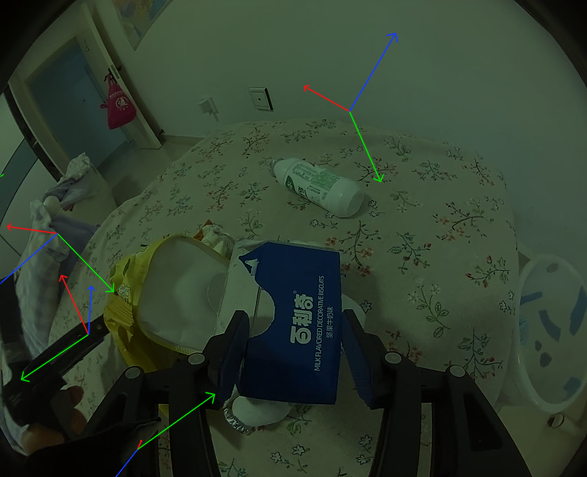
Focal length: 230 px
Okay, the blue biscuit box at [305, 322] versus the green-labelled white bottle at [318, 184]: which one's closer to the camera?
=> blue biscuit box
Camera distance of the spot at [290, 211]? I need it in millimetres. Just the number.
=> 242
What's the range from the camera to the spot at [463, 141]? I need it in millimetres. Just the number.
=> 316
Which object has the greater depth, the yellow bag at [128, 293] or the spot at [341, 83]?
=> spot at [341, 83]
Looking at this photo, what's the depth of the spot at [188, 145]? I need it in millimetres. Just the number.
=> 1367
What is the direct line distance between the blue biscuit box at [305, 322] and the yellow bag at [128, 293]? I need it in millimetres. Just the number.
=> 102
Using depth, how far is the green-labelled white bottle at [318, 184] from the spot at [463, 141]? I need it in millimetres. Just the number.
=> 371
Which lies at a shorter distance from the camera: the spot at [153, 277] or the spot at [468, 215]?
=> spot at [153, 277]
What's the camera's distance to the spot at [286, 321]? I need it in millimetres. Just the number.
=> 112
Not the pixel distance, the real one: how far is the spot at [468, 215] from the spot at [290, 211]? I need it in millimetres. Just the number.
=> 195
